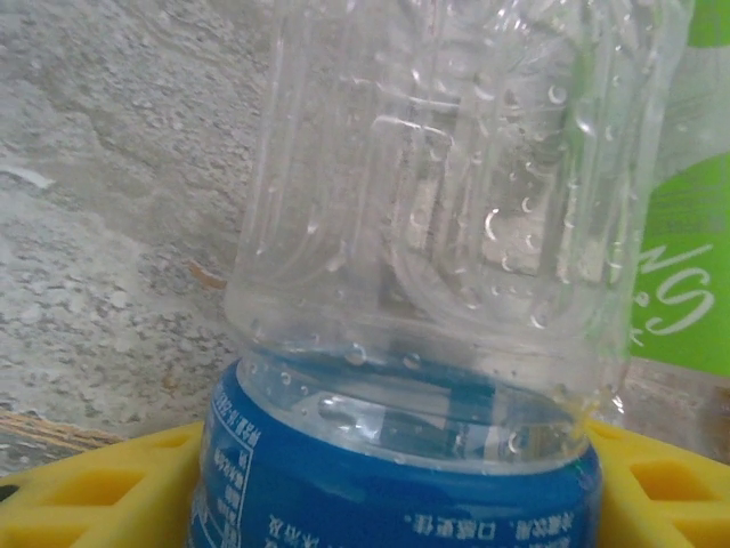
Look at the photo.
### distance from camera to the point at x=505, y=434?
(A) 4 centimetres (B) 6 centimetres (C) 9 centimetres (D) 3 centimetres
B

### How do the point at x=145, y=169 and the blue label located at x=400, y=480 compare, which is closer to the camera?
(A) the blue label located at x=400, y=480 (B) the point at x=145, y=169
A

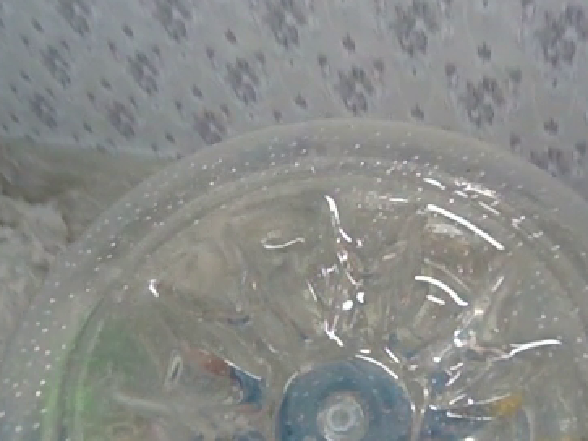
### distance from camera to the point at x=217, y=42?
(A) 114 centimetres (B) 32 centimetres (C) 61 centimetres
C

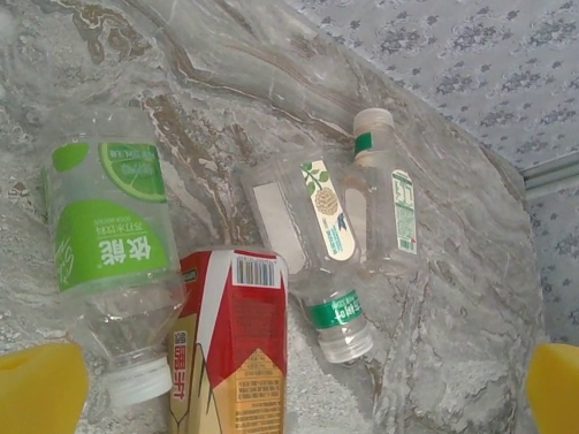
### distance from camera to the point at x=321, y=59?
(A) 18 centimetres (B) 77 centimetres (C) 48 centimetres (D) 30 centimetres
C

